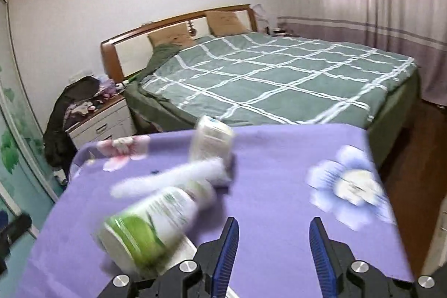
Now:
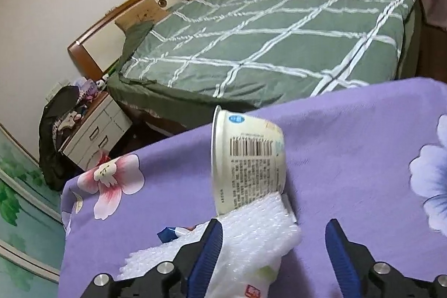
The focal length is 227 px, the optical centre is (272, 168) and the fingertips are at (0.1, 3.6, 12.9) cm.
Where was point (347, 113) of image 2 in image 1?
[282, 136]
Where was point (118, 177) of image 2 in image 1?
[131, 147]
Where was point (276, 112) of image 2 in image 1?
[240, 129]
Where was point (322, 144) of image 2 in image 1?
[261, 150]
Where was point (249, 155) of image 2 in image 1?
[213, 136]
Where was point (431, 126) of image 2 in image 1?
[333, 149]
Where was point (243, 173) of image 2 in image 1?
[207, 145]
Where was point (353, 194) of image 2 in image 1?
[269, 177]
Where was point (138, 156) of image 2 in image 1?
[150, 137]
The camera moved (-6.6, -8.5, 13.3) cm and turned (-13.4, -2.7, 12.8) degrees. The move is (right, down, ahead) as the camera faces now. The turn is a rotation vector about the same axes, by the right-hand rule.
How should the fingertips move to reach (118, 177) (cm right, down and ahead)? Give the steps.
Same point in image 1: (131, 147)
Lens distortion: significant, but it mostly cancels in the depth
With the camera's turn undone = (131, 147) rotated by (13.4, 2.7, -12.8) degrees = (134, 125)
Disparity in y = 125 - 177 = -52 px
Pixels from centre = 125 - 168 = -43 px
Depth = (focal length * move down - pixels from centre * move ahead) / disparity = (227 * (-8.5) - (-43) * 13.3) / (-52) = (-1929.5 - (-571.9)) / (-52) = -1357.6 / (-52) = 26.1 cm
Right of the camera: about -21.3 cm
Down from the camera: about 1.2 cm
From the fingertips = (right, down, depth) - fingertips = (-21.3, 1.2, 26.1) - (0.1, 3.6, 12.9) = (-21.4, -2.4, 13.2) cm
Is that point where the fingertips would close? no
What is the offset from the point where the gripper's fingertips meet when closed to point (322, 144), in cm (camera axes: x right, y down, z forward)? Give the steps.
Same point in image 1: (261, 150)
Lens distortion: small
With the camera's turn undone = (261, 150) rotated by (13.4, 2.7, -12.8) degrees = (261, 97)
Disparity in x = 261 - 322 = -61 px
Pixels from centre = 261 - 272 = -11 px
Depth = (focal length * move right - pixels from centre * move ahead) / disparity = (227 * (-6.6) - (-11) * 13.3) / (-61) = (-1498.2 - (-146.3)) / (-61) = -1351.9 / (-61) = 22.2 cm
Right of the camera = (x - centre x) * depth / focal length = (322 - 272) * 22.2 / 227 = 4.9 cm
Down from the camera = (y - centre y) * depth / focal length = (144 - 168) * 22.2 / 227 = -2.3 cm
From the fingertips = (right, down, depth) - fingertips = (4.9, -2.3, 22.2) - (0.1, 3.6, 12.9) = (4.8, -5.9, 9.3) cm
Is that point where the fingertips would close? no
